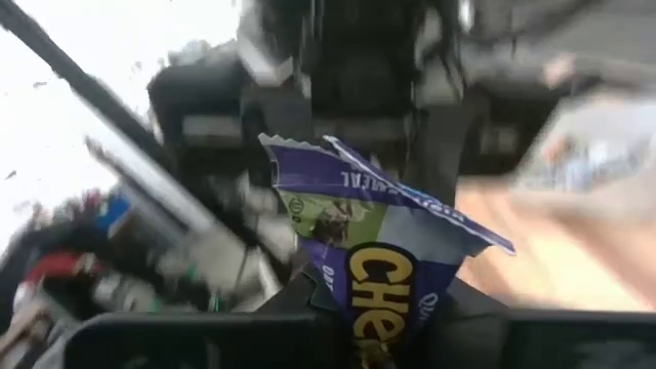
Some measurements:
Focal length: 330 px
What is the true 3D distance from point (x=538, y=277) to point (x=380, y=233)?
450 mm
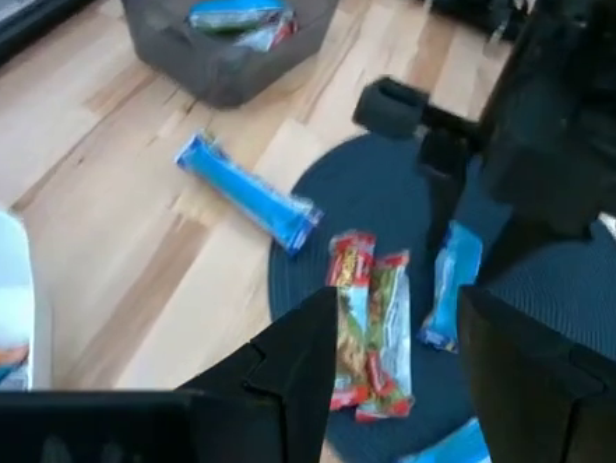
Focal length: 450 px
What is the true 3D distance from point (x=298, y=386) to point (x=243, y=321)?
279 mm
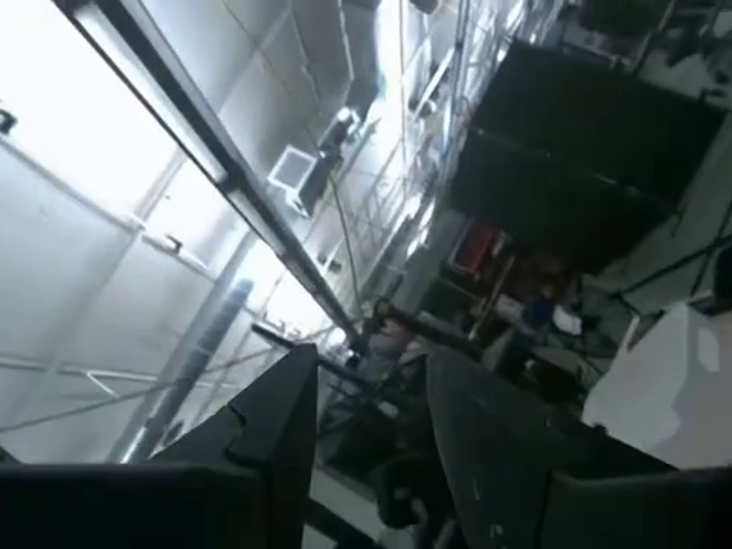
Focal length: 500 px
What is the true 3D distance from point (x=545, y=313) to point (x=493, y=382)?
3835 mm
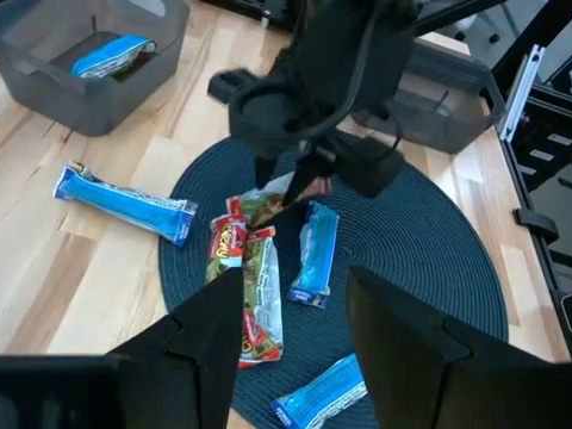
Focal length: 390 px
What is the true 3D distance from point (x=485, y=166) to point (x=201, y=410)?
630 mm
